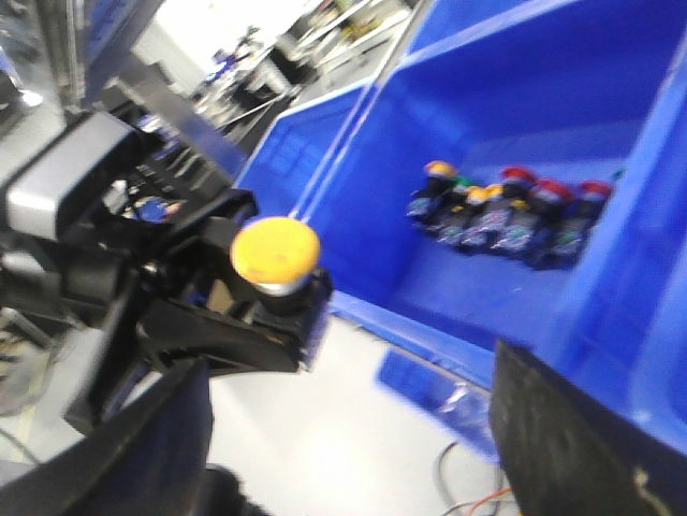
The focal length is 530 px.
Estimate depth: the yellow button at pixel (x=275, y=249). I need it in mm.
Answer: 226 millimeters
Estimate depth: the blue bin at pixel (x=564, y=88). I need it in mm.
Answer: 547 millimeters
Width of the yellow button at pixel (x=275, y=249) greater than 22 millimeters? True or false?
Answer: true
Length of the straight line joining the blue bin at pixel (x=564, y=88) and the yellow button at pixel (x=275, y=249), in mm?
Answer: 442 millimeters
